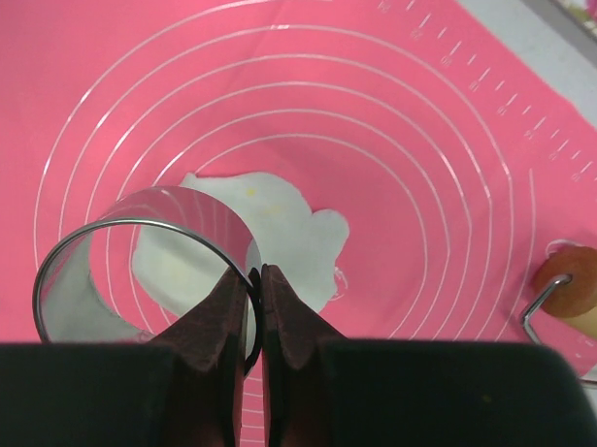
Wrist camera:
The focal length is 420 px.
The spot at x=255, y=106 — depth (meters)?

0.193 m.

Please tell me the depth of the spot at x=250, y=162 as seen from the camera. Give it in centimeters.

20.2 cm.

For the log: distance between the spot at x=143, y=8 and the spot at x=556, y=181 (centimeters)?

21.7 cm.

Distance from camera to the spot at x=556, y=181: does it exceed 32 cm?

No.

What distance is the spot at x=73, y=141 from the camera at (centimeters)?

18.7 cm.

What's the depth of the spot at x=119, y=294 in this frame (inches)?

8.6 in.

